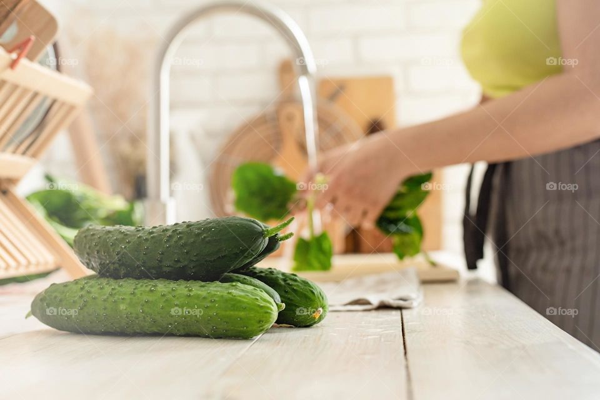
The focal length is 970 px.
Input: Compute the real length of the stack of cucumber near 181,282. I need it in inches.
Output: Along its longest axis, the stack of cucumber near 181,282 measures 6.7 in.
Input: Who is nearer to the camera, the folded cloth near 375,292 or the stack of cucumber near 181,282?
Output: Between the folded cloth near 375,292 and the stack of cucumber near 181,282, the lens is nearest to the stack of cucumber.
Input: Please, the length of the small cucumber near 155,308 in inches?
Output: The overall length of the small cucumber near 155,308 works out to 5.8 in.
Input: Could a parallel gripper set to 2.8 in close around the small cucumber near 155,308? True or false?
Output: True.
